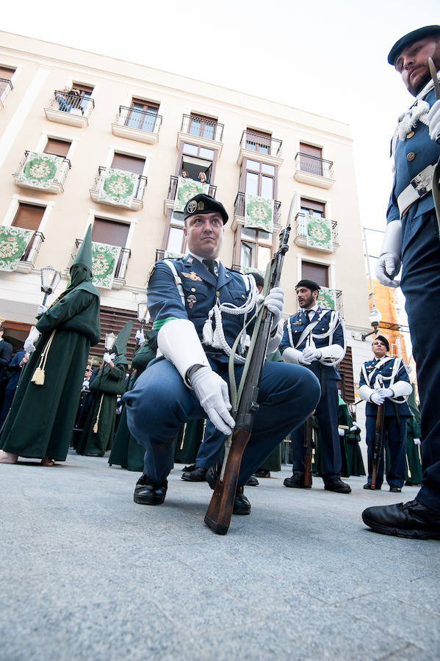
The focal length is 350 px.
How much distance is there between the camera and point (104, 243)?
12.4 metres

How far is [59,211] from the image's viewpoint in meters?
12.4

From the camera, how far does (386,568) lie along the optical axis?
3.14 feet

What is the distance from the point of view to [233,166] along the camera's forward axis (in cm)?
1507

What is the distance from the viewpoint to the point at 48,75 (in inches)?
573

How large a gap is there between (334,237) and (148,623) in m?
15.6

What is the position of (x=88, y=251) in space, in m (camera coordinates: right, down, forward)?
(-1.44, -0.86, 3.86)

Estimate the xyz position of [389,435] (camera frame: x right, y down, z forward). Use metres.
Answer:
(2.30, 1.43, 4.79)

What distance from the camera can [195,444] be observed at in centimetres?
472

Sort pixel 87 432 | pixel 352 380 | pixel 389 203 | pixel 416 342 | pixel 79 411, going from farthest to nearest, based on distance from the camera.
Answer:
pixel 352 380
pixel 79 411
pixel 87 432
pixel 389 203
pixel 416 342

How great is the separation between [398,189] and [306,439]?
270 cm

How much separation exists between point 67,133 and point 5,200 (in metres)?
3.84

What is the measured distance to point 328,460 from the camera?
3.60 m

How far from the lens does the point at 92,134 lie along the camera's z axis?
13.9 m

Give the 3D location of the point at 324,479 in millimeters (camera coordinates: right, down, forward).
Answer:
(1064, 1518, 3598)

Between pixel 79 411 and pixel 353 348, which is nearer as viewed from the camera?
pixel 79 411

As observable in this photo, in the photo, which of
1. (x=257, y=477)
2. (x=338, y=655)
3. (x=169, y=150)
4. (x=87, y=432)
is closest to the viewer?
(x=338, y=655)

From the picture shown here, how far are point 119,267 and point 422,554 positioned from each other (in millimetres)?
12004

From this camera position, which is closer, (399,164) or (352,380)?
(399,164)

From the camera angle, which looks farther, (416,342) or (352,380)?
(352,380)

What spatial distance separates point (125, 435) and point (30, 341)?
1.44 m

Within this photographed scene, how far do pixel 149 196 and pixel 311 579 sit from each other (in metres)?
14.2

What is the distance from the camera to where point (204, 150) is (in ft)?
48.2
